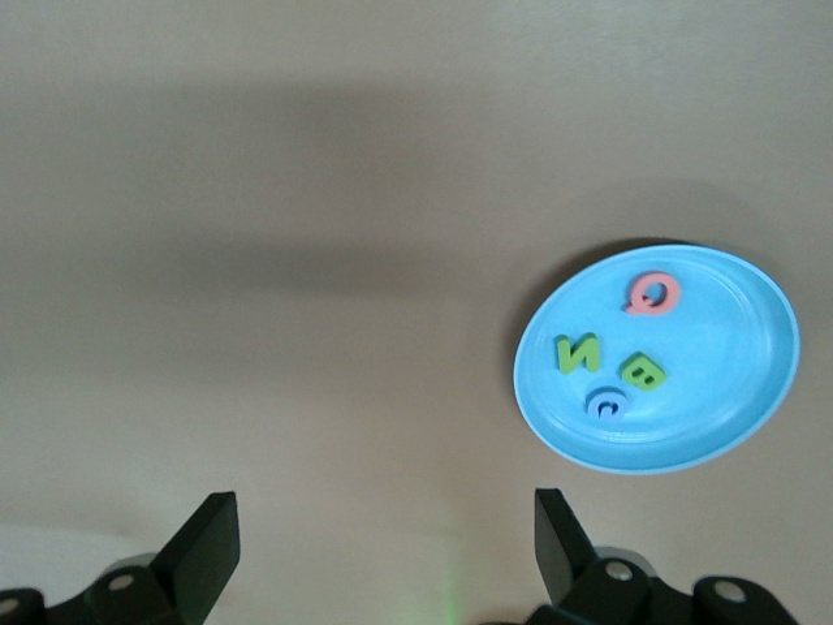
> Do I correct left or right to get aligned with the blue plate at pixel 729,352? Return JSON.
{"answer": "right"}
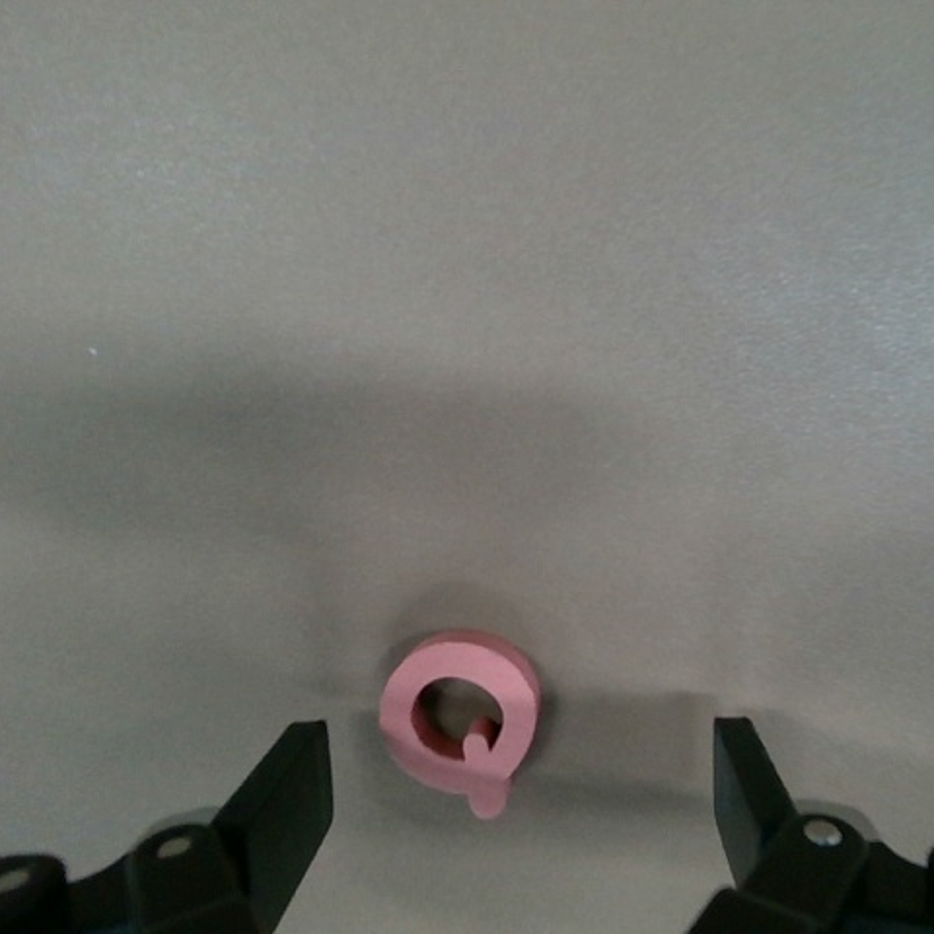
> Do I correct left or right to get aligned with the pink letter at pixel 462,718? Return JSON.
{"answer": "left"}
